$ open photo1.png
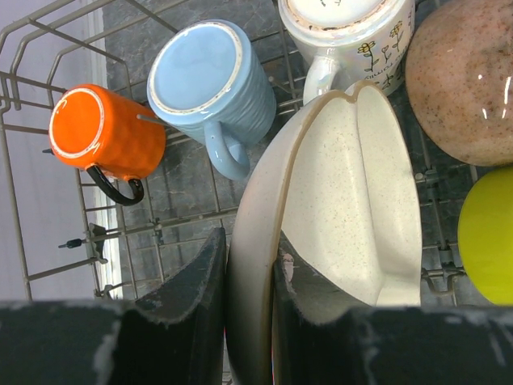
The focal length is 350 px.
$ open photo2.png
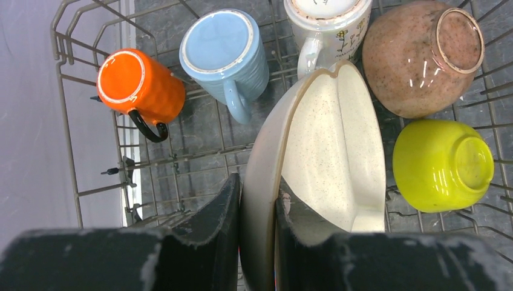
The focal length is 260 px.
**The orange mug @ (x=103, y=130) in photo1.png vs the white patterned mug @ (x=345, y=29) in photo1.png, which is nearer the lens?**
The white patterned mug.

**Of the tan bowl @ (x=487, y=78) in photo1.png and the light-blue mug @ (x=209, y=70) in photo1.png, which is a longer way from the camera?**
The light-blue mug.

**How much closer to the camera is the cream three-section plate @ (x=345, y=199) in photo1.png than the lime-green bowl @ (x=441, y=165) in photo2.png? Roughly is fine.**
9 centimetres.

